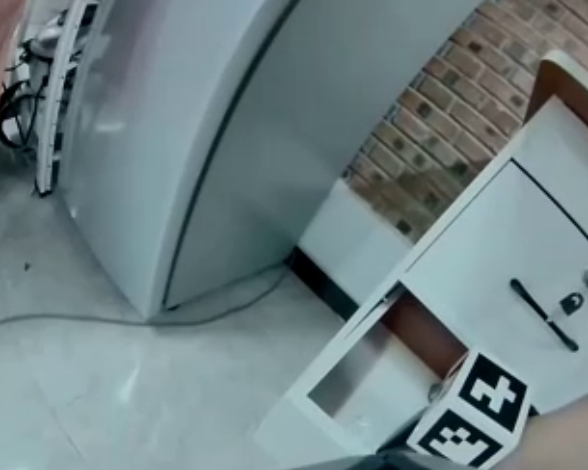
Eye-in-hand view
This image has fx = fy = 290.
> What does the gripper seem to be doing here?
It seems to be opening or closing a compartment of the white furniture on the right.
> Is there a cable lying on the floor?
Yes, a grey one.
> I want to know how far pixel [270, 133] is from the camera. [cm]
54.7 centimetres
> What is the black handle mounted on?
The white furniture's front panel.
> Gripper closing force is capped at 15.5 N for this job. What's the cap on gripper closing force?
The gripper closing force is capped at 15.5 N.
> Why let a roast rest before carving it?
Resting lets the juices settle back into the meat so fewer run out when it's cut.
